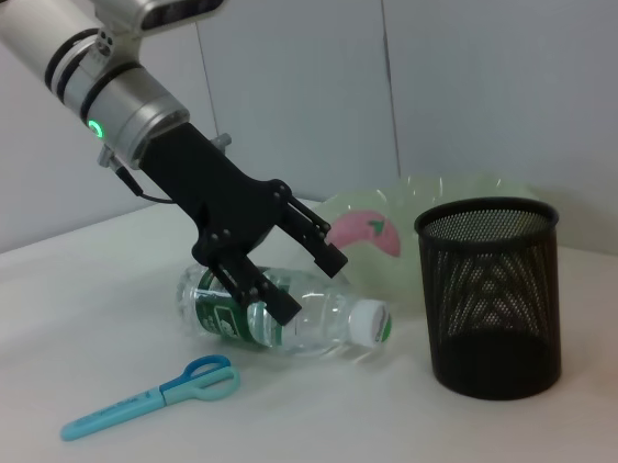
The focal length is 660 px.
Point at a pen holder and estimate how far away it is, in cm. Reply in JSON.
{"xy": [487, 248], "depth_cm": 37.2}
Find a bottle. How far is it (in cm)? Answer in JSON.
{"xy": [334, 318], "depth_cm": 46.4}
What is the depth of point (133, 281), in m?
0.712
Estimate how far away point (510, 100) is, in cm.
60.1
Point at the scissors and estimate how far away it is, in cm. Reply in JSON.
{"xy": [194, 384], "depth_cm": 46.7}
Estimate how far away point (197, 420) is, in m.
0.436
